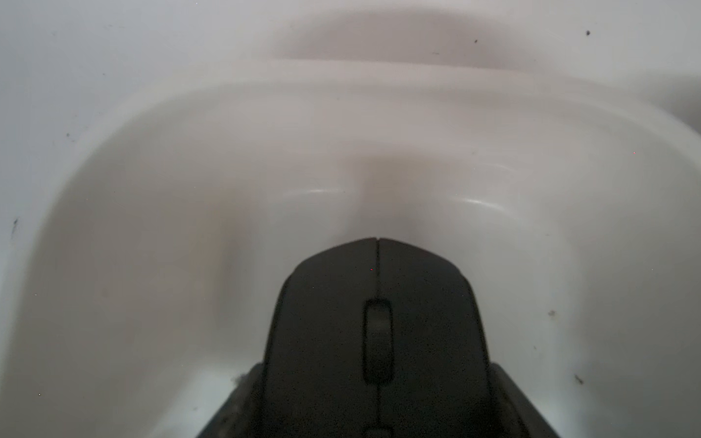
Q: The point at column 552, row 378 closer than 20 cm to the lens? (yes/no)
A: yes
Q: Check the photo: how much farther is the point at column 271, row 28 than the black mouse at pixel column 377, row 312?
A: 6.9 cm
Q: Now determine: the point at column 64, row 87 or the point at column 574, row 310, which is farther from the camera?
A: the point at column 64, row 87
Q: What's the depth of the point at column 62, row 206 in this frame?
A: 7.8 cm
